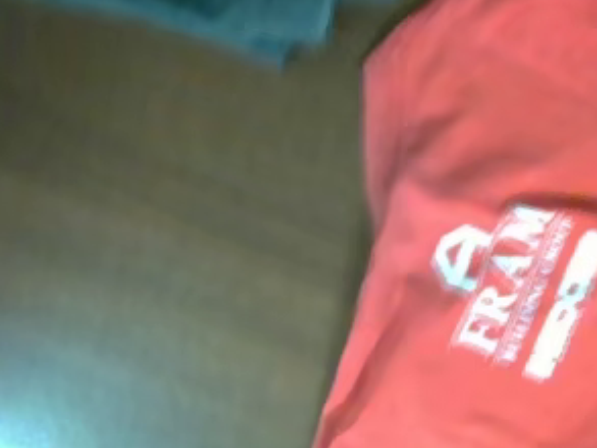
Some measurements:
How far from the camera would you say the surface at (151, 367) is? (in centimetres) around 44.1 centimetres
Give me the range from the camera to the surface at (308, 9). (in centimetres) around 40.0 centimetres
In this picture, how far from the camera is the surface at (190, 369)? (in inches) around 17.2 inches
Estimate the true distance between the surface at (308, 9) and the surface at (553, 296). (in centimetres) around 22.7 centimetres
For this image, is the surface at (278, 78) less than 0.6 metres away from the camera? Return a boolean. true
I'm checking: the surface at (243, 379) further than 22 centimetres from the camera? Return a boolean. true
